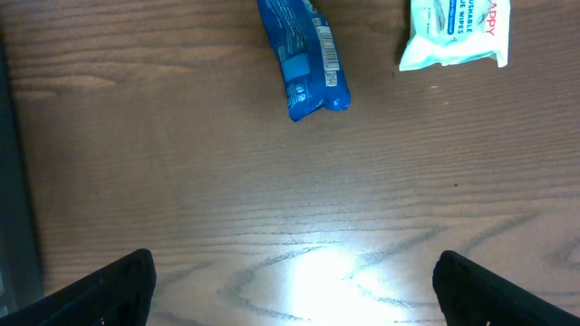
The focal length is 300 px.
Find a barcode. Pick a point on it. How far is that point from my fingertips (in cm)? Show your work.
Where the fingertips would meet: at (289, 268), depth ≈ 9.5 cm
Barcode: at (324, 35), depth ≈ 23.3 cm
Forward = object depth - fingertip depth = 23.3 - 9.5 = 13.8 cm
Right of the fingertips ≈ 2.7 cm
Down from the fingertips ≈ -13.6 cm
Total distance = √(forward² + right² + down²) = √(13.8² + 2.7² + (-13.6)²) = 19.6 cm
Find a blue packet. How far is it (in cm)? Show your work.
Location: (294, 23)
Edge pixels: (278, 61), (334, 45)
Span in the image = √((334 - 278)² + (61 - 45)²) = 58 px
Actual span ≈ 4.6 cm
Distance = focal length × actual span / span in the image = 300 × 4.6 / 58 = 23.8 cm
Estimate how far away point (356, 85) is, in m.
0.266
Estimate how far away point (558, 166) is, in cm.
26.1
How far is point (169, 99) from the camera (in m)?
0.274
